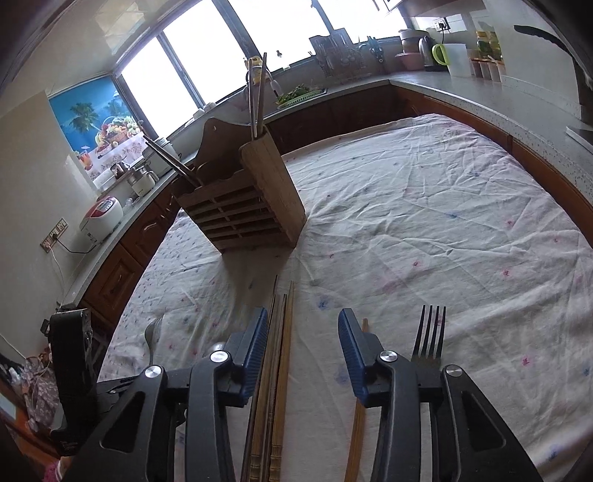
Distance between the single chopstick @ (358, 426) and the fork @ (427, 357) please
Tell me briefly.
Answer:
approx 7.0 centimetres
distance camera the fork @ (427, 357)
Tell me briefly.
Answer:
The fork @ (427, 357) sits about 13.5 centimetres away.
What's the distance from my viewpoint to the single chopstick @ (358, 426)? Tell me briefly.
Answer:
The single chopstick @ (358, 426) sits about 12.2 centimetres away.
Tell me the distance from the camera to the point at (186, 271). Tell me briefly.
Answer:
Roughly 36.1 centimetres from the viewpoint.
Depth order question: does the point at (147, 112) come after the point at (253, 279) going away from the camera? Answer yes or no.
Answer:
Yes.
